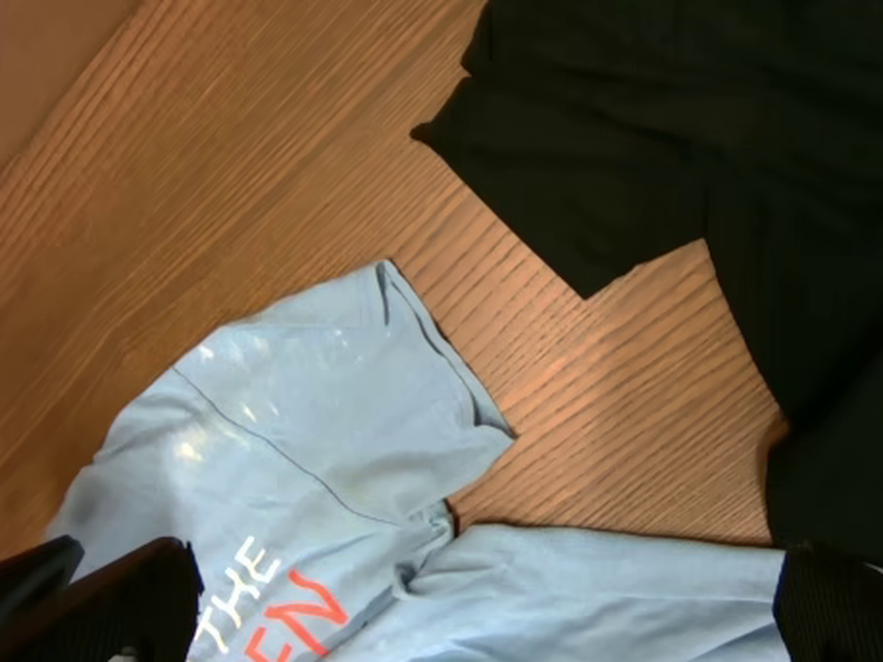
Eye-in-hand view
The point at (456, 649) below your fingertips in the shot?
yes

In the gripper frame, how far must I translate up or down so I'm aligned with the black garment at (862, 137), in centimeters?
3.5 cm up

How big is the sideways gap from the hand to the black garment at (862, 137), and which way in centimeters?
19.6 cm right

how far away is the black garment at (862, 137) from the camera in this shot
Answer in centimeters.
32.5 cm

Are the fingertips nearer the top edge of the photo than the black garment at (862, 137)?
no

